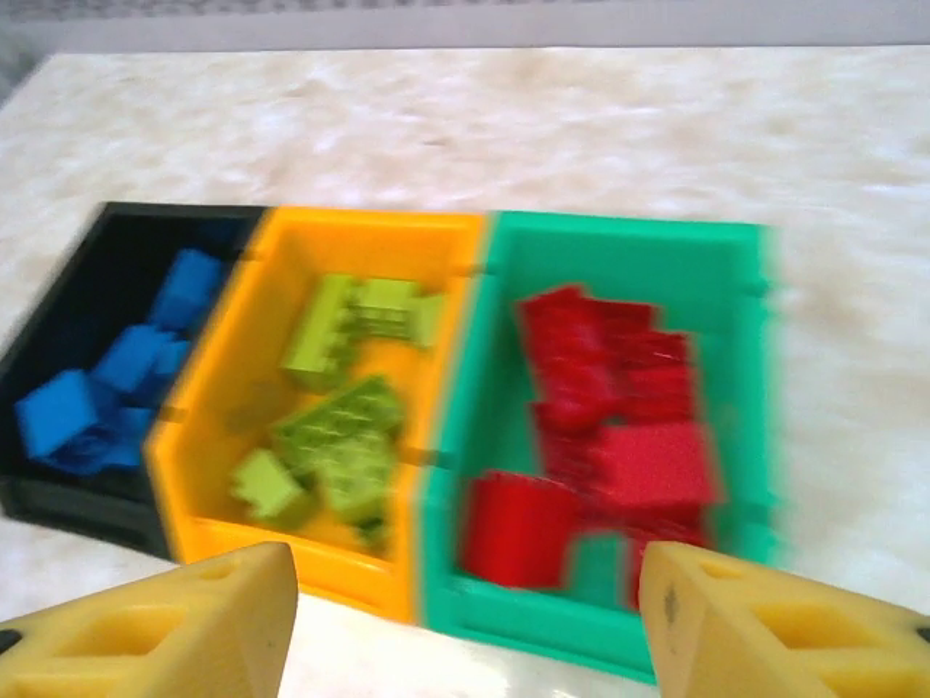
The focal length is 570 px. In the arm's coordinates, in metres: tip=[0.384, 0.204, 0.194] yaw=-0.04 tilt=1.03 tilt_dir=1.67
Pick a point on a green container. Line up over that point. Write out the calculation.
Green container: at (702, 269)
Where the gripper would land: (550, 650)
Error right in the image ≈ 0.081 m
Error up in the image ≈ 0.145 m
Image right, in the arm's axes = (cos(yaw), sin(yaw)) = (cos(-0.04), sin(-0.04)) = (0.999, -0.040)
Image up, in the arm's axes = (-sin(yaw), cos(yaw)) = (0.040, 0.999)
Move = error right * image right + error up * image up = 0.081 * (0.999, -0.040) + 0.145 * (0.040, 0.999) = (0.087, 0.142) m
Target = tip + move = (0.384, 0.204) + (0.087, 0.142) = (0.471, 0.346) m
Length of the move = sqrt(0.087^2 + 0.142^2) = 0.167 m
Lined up before moving (within 0.02 m)? 0.167 >= 0.02, so no
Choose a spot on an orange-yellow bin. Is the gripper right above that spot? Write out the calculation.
Orange-yellow bin: at (234, 391)
Where the gripper would land: (550, 650)
Error right in the image ≈ -0.142 m
Error up in the image ≈ 0.112 m
Image right, in the arm's axes = (cos(yaw), sin(yaw)) = (cos(-0.04), sin(-0.04)) = (0.999, -0.040)
Image up, in the arm's axes = (-sin(yaw), cos(yaw)) = (0.040, 0.999)
Move = error right * image right + error up * image up = -0.142 * (0.999, -0.040) + 0.112 * (0.040, 0.999) = (-0.137, 0.118) m
Target = tip + move = (0.384, 0.204) + (-0.137, 0.118) = (0.247, 0.322) m
Length of the move = sqrt((-0.137)^2 + 0.118^2) = 0.181 m
Lined up (within 0.02 m)? 0.181 >= 0.02, so no
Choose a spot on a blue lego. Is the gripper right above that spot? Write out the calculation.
Blue lego: at (192, 282)
Where the gripper would land: (550, 650)
Error right in the image ≈ -0.188 m
Error up in the image ≈ 0.191 m
Image right, in the arm's axes = (cos(yaw), sin(yaw)) = (cos(-0.04), sin(-0.04)) = (0.999, -0.040)
Image up, in the arm's axes = (-sin(yaw), cos(yaw)) = (0.040, 0.999)
Move = error right * image right + error up * image up = -0.188 * (0.999, -0.040) + 0.191 * (0.040, 0.999) = (-0.180, 0.198) m
Target = tip + move = (0.384, 0.204) + (-0.180, 0.198) = (0.204, 0.402) m
Length of the move = sqrt((-0.180)^2 + 0.198^2) = 0.268 m
Lined up (within 0.02 m)? 0.268 >= 0.02, so no
